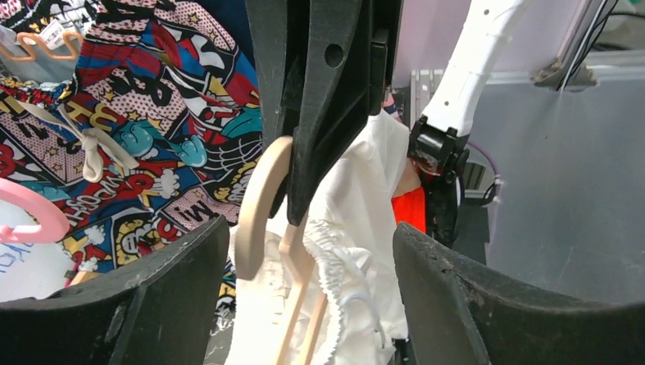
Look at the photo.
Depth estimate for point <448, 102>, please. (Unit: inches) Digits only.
19.4
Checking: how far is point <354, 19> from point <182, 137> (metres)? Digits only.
0.372
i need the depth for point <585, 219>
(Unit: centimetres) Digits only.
55.5
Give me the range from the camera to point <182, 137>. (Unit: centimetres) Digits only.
45.4
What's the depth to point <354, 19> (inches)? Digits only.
5.4
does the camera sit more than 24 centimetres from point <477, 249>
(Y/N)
Y.
